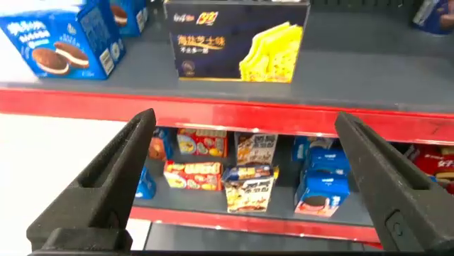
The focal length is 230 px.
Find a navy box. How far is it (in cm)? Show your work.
Location: (237, 39)
Edge pixels: (171, 39), (301, 42)
Span in pixels = sqrt((301 - 171)^2 + (42 - 39)^2) = 130 px
True span ≈ 15.5 cm
Depth = focal length * true span / span in pixels = 230 * 15.5 / 130 = 27.4 cm
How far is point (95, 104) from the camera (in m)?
0.303
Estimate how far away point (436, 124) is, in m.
0.273
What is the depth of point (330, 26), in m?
0.419
